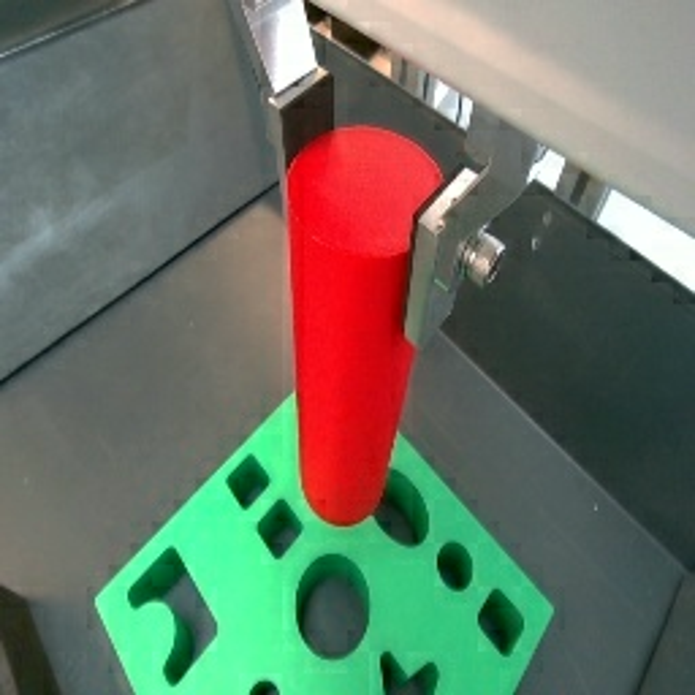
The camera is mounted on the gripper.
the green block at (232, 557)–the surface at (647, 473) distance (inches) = 13.4
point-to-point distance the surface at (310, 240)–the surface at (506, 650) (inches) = 11.3
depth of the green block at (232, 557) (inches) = 12.1
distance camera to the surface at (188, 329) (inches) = 18.3
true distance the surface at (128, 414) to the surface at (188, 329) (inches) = 3.6
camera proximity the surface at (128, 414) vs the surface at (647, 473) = surface at (647, 473)
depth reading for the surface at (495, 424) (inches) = 16.4
